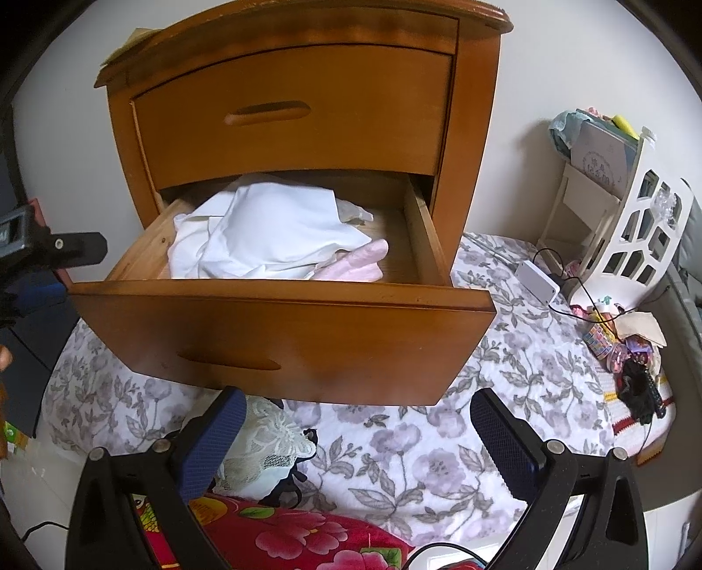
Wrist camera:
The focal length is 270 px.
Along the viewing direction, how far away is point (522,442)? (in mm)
around 69 millimeters
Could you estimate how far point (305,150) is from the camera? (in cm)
around 25.5 centimeters
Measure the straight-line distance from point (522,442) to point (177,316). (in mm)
around 208 millimeters
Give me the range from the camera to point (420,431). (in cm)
around 34.4 centimeters
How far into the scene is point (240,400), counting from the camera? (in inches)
around 4.1 inches
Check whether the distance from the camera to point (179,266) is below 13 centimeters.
no
